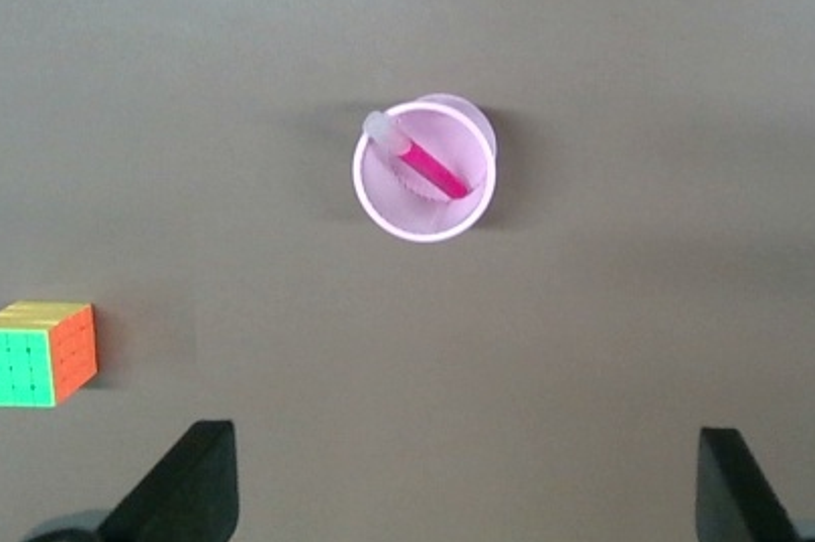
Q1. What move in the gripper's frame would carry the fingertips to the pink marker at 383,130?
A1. 7.3 cm to the left, 6.4 cm up, 32.3 cm forward

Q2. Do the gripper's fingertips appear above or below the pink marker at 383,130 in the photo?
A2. below

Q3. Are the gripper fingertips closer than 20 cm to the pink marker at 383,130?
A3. no

